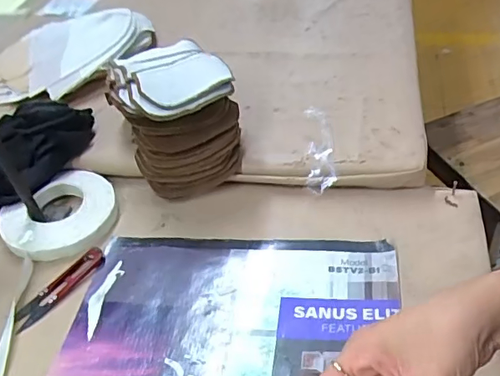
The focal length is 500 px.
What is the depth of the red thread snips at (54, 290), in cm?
47.2
